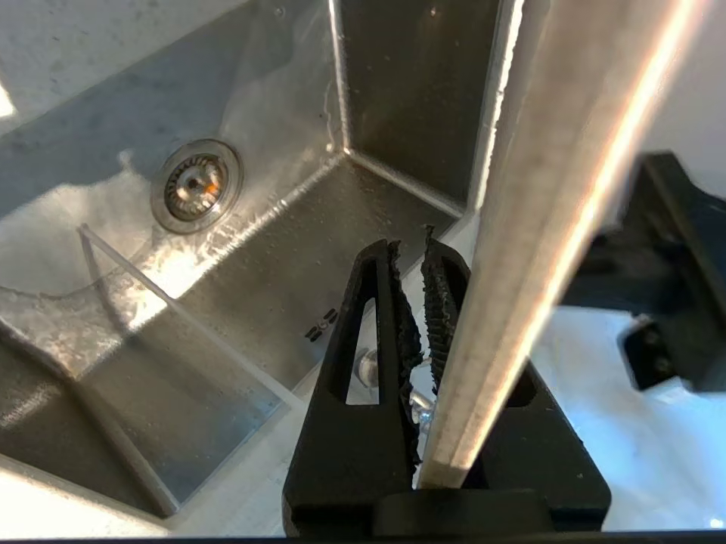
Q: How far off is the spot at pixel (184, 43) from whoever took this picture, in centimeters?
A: 44.2 cm.
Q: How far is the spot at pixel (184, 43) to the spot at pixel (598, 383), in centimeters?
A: 60.9 cm.
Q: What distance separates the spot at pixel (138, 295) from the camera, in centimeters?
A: 55.4 cm.
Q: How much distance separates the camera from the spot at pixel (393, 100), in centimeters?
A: 60.8 cm.
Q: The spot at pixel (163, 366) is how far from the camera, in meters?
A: 0.548 m.
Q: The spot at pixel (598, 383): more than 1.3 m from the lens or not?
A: No.
